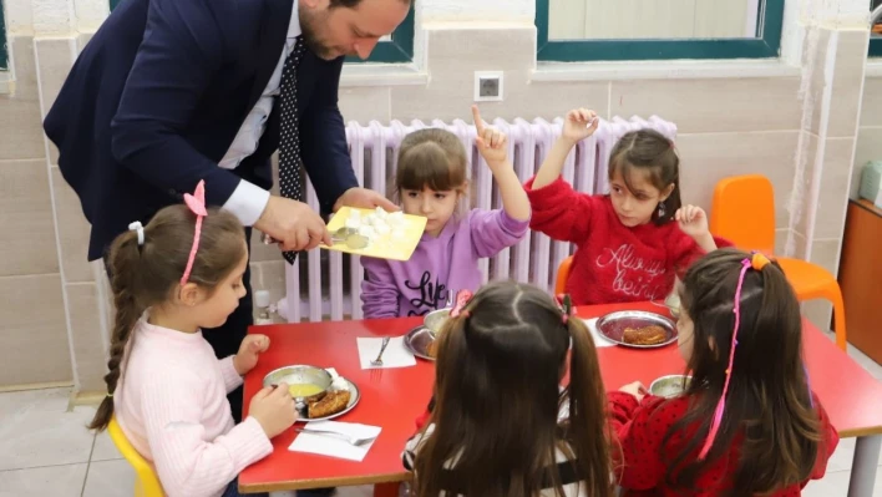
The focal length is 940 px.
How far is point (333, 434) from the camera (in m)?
1.72
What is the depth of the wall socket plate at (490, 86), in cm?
320.3
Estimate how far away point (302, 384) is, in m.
1.94
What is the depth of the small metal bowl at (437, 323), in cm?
219.1
